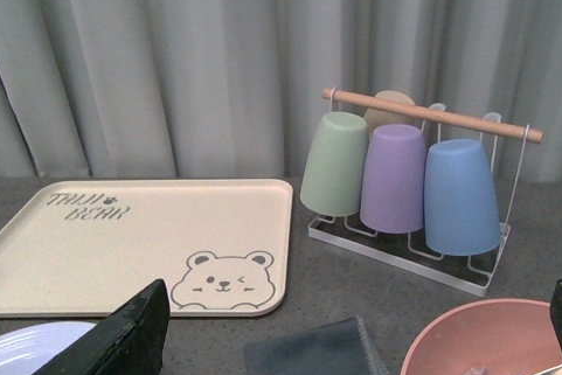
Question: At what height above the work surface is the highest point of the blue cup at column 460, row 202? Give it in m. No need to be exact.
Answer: About 0.17 m.

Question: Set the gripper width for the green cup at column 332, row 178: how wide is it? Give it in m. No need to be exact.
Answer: About 0.07 m.

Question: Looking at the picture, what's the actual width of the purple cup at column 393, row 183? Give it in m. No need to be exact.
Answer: About 0.07 m.

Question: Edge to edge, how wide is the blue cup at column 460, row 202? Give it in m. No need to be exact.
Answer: About 0.07 m.

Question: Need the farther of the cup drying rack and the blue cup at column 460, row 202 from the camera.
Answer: The cup drying rack.

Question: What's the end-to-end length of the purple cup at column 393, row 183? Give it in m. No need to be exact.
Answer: About 0.12 m.

